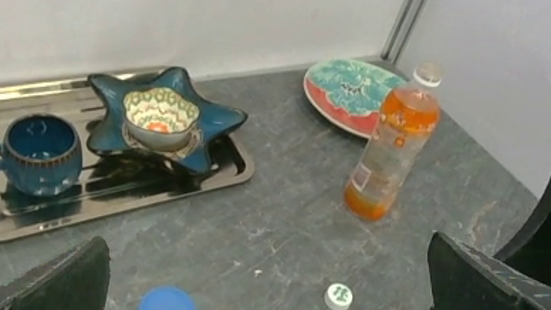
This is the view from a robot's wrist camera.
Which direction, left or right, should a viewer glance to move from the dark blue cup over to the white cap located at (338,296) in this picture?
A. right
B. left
A. right

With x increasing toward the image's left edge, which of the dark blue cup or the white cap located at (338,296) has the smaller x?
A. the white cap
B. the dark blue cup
A. the white cap

